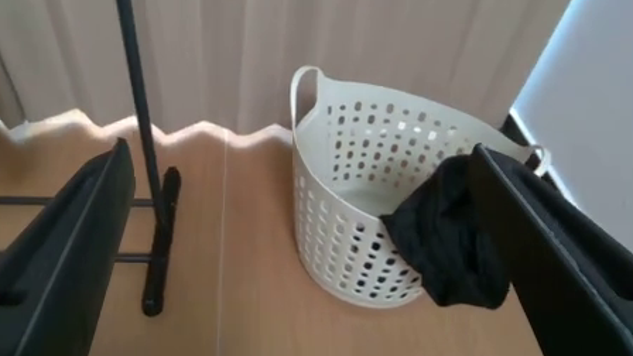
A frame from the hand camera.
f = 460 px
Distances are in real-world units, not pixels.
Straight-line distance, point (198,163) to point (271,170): 0.200 m.
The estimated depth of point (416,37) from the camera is 1.180 m.
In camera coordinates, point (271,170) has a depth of 1.243 m.
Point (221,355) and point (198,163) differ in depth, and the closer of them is point (221,355).
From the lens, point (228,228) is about 1.085 m away.
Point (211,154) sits 1.252 m from the camera.
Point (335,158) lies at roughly 1.093 m from the camera.
